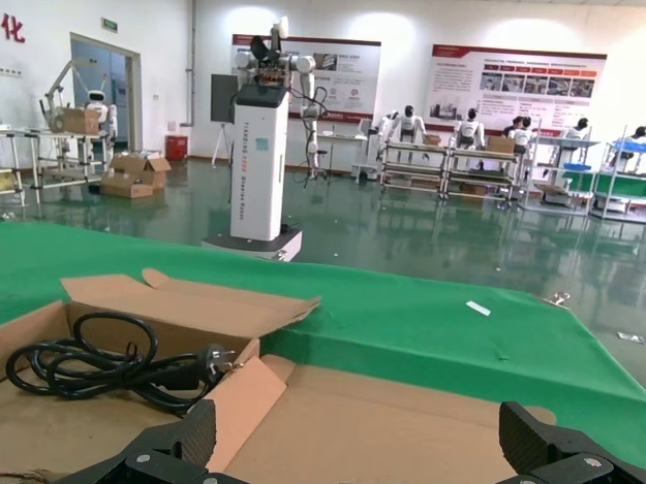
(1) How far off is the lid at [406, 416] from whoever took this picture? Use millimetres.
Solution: Around 399 mm.
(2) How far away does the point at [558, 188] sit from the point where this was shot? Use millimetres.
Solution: Around 5527 mm.
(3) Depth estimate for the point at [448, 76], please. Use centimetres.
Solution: Around 606.4 cm.
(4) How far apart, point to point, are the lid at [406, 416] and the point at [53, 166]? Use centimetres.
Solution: Around 564.5 cm.
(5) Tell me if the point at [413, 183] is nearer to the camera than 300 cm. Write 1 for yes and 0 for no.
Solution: 0
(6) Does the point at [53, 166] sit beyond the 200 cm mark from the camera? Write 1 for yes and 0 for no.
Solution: 1
